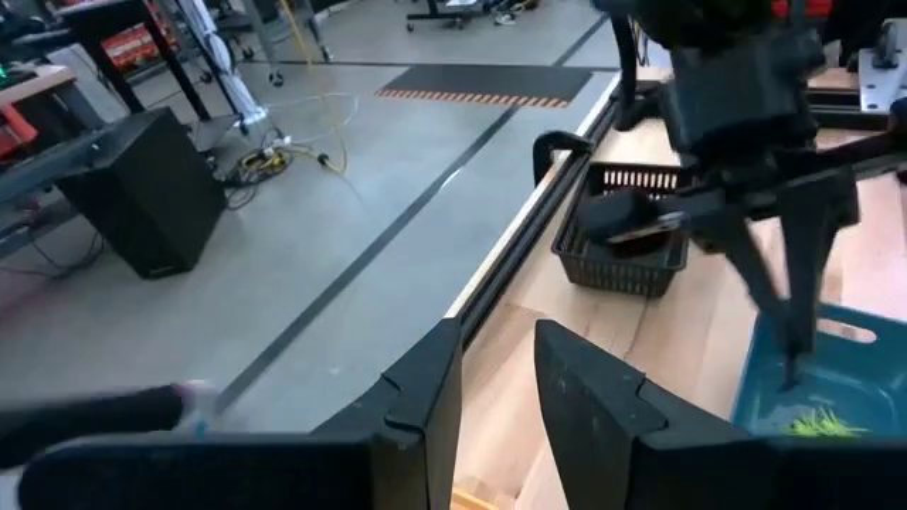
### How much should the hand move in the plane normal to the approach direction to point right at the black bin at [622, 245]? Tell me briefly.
The gripper should go 0.095 m right and 0.037 m down.

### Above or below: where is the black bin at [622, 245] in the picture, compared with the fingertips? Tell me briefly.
In the picture, the black bin at [622, 245] is above the fingertips.

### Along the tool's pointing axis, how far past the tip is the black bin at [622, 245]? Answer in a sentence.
Measured along the approach axis, the fingertips are short of the black bin at [622, 245] by 0.183 m.

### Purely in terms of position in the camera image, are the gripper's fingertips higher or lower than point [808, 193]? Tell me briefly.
In the camera image, the gripper's fingertips appear lower than point [808, 193].

